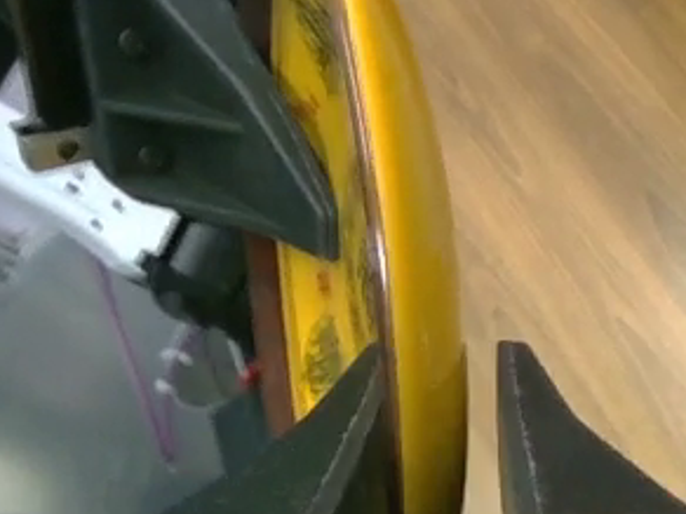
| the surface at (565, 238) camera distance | 0.659 meters |
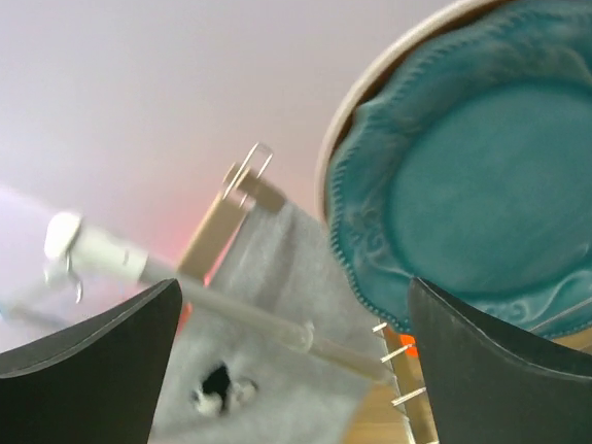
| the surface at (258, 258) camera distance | 0.348 meters |
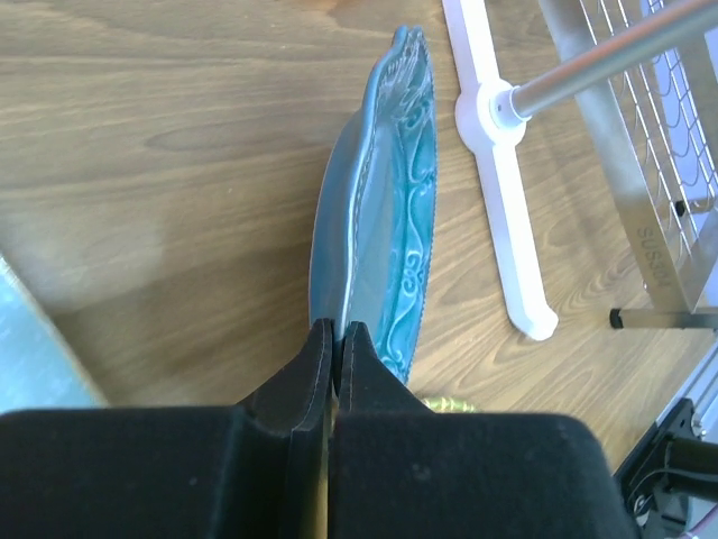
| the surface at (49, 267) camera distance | 0.194 meters |
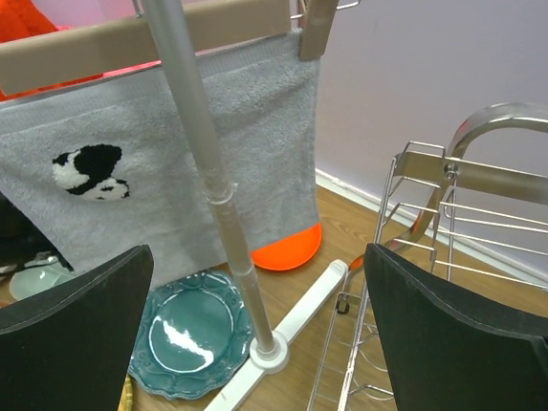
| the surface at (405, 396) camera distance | 0.106 meters |
